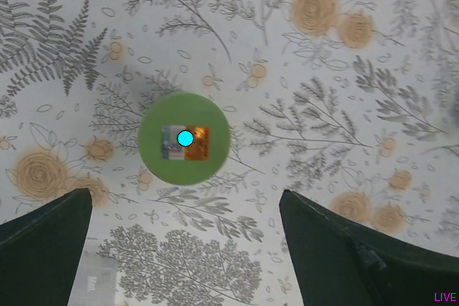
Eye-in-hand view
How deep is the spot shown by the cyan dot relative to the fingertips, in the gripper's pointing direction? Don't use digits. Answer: thirty-five millimetres
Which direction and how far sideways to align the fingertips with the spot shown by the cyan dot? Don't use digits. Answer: left one millimetre
